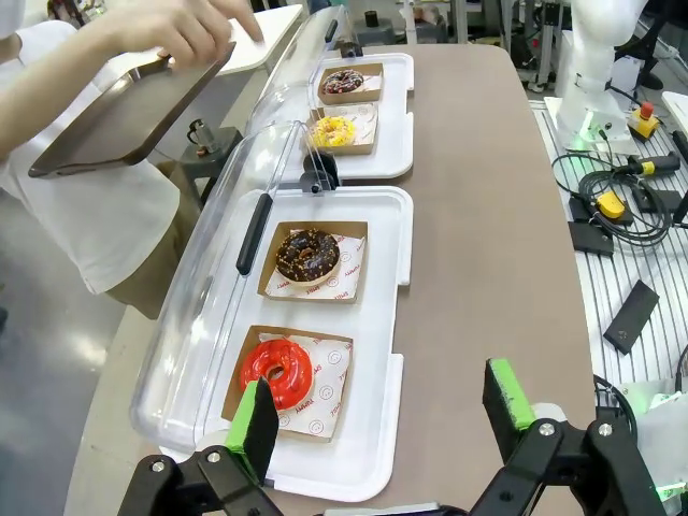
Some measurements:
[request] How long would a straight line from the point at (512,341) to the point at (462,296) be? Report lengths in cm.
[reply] 10
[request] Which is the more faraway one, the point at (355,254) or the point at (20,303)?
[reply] point at (20,303)
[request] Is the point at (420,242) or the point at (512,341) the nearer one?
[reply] point at (512,341)
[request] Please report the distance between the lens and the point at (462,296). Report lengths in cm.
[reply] 53
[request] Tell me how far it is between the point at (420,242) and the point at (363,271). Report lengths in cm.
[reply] 11
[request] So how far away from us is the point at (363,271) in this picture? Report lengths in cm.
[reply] 55
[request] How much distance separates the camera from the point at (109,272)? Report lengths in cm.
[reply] 57
